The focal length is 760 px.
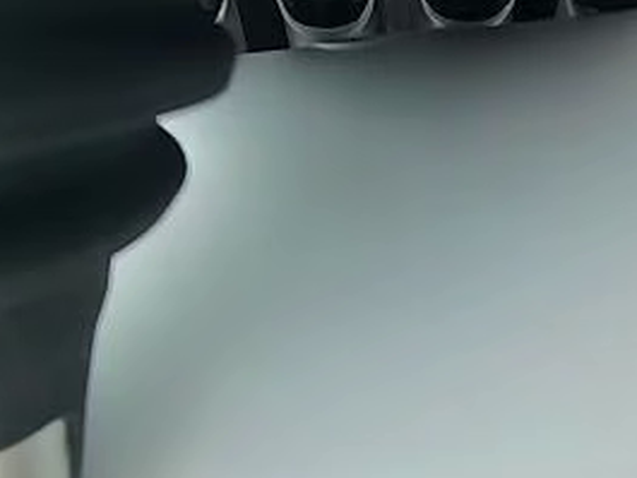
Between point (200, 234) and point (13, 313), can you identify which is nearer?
point (13, 313)

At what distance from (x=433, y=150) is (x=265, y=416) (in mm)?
40

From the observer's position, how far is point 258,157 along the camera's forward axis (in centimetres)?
10.2

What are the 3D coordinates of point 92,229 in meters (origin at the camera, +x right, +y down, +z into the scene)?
(-0.018, -0.001, 0.063)

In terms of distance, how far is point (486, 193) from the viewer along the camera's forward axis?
95mm

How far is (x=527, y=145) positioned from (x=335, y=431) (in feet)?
0.14

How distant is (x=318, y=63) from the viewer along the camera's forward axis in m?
0.10

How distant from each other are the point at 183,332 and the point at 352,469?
1.06 inches

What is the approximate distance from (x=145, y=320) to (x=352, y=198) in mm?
30

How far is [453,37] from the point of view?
104 mm

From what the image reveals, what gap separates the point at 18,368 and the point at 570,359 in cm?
5.9

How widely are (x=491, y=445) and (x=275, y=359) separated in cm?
2.9

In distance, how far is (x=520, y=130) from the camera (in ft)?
0.32

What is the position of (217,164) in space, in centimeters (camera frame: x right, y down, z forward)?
(-1.3, -1.0, 10.2)

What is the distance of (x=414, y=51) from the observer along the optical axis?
4.09 inches

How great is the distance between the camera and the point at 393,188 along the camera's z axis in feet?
0.32

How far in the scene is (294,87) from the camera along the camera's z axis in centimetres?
10.4

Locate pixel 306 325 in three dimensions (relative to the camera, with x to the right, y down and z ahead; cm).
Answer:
(-0.1, 1.1, 9.6)

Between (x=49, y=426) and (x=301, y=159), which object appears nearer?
(x=49, y=426)

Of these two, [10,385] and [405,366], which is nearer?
[10,385]

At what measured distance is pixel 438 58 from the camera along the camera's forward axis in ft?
0.34
